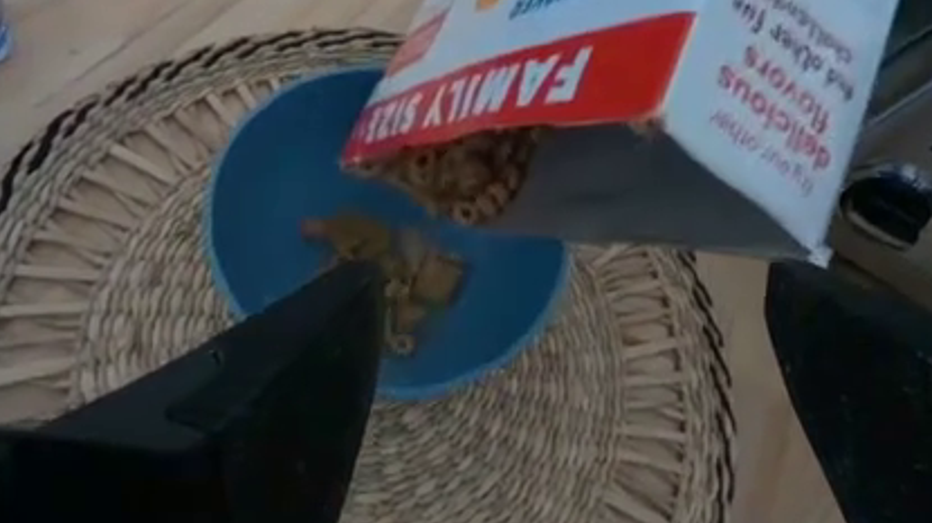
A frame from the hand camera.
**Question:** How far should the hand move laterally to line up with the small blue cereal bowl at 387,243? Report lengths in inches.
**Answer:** left: 2.9 in

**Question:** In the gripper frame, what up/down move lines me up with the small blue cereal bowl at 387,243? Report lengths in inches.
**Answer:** down: 3.8 in

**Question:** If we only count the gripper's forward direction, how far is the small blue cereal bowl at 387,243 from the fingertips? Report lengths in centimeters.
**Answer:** 21.6 cm

